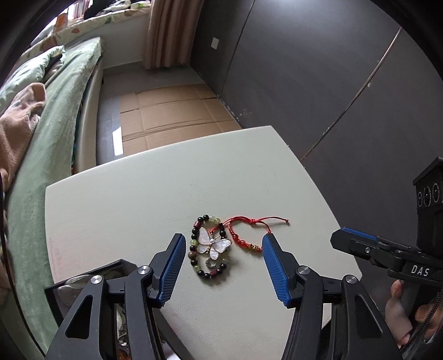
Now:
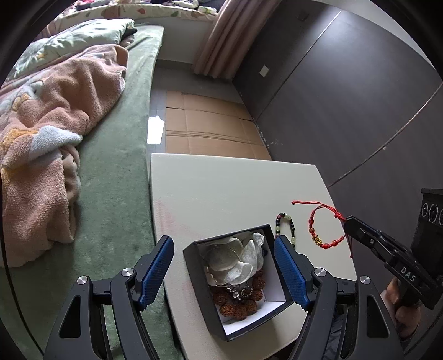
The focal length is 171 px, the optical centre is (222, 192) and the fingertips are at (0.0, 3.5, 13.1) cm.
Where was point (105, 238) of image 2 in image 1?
[26, 281]
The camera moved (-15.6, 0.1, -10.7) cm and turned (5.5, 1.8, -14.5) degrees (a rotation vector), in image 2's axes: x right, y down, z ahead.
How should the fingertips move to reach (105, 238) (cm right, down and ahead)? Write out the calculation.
Same point in image 1: (26, 281)
Lens distortion: too large to triangulate
Depth by eye ≈ 17.1 cm
Right of the camera ≈ -14.7 cm
Down from the camera ≈ 5.8 cm
From the fingertips = (right, down, depth) - fingertips = (-14.7, 5.8, 17.1) - (0.0, 3.5, 13.1) = (-14.7, 2.3, 4.0) cm
Between the fingers? no
